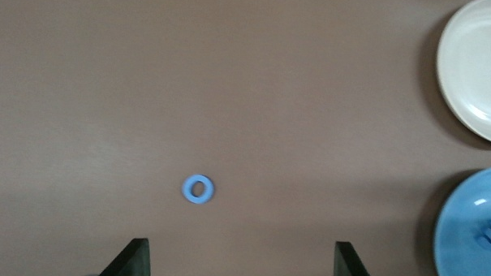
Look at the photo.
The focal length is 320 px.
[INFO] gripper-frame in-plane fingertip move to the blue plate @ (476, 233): 27.9 centimetres to the right, 7.8 centimetres down.
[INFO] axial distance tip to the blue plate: 22.1 centimetres.
